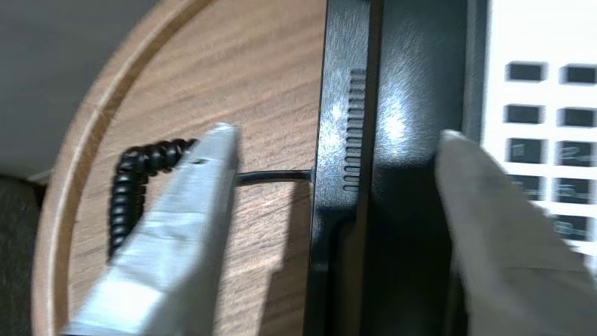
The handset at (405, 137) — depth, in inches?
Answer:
6.8 inches
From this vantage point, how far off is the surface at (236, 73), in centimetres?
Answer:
25.5 centimetres
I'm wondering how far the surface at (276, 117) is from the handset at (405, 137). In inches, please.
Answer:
3.6 inches
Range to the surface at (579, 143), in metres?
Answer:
0.186 metres
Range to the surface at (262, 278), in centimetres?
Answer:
24.3 centimetres
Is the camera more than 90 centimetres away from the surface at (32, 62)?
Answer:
no
